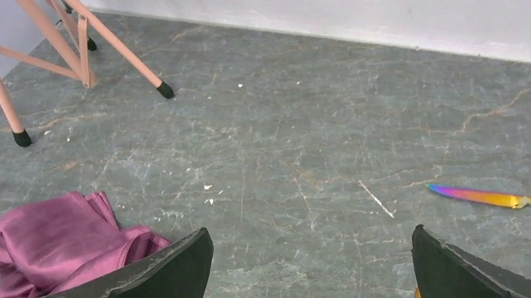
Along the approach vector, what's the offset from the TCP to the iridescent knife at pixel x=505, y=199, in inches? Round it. around 8 inches
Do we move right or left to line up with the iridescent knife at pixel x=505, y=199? right
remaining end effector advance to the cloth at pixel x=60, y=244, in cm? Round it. around 13 centimetres
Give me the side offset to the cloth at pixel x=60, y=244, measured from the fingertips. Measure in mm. left by 293 millimetres
